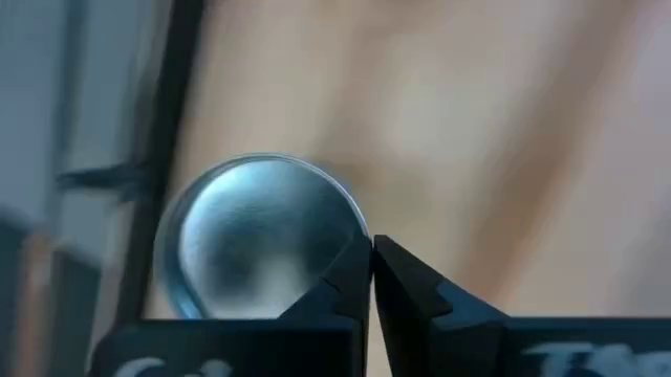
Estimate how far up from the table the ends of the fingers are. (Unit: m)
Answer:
Approximately 0.097 m
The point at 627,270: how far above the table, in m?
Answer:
Approximately 0.000 m
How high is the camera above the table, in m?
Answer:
Approximately 0.201 m
